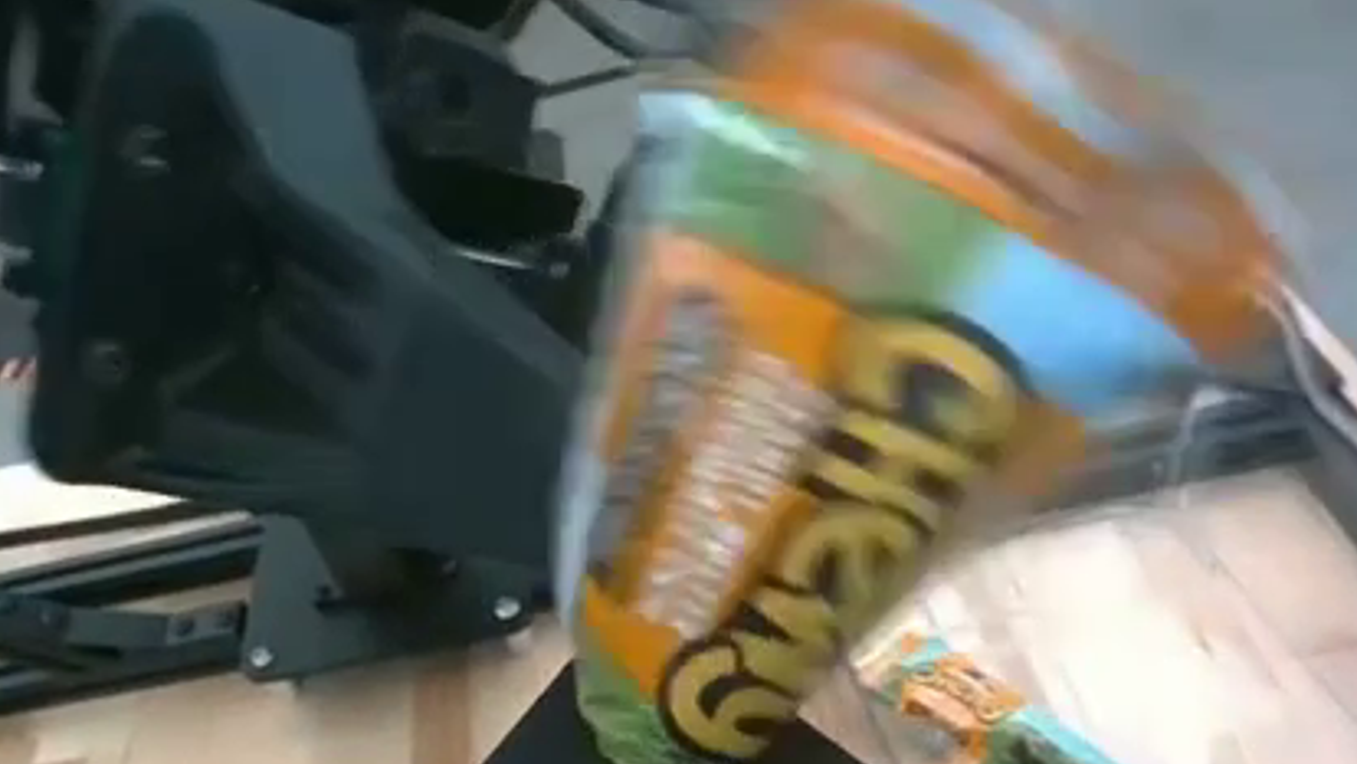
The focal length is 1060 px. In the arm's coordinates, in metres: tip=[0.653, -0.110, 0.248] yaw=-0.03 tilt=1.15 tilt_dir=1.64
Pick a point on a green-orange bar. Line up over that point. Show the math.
Green-orange bar: at (863, 493)
Spot straight below the gripper: (639, 690)
Offset right in the image ≈ 0.019 m
Offset up in the image ≈ -0.011 m (measured parallel to the ground, though from here the point appears above the landing spot)
Image right, in the arm's axes = (cos(yaw), sin(yaw)) = (cos(-0.03), sin(-0.03)) = (1.000, -0.030)
Image up, in the arm's axes = (-sin(yaw), cos(yaw)) = (0.030, 1.000)
Move = offset right · image right + offset up · image up = 0.019 · (1.000, -0.030) + (-0.011) · (0.030, 1.000) = (0.019, -0.012) m
New position = tip + move = (0.653, -0.110) + (0.019, -0.012) = (0.672, -0.122) m
Length of the move = √(0.019² + (-0.012)²) = 0.022 m
Already lined up (within 0.02 m)? 0.022 ≥ 0.02, so no
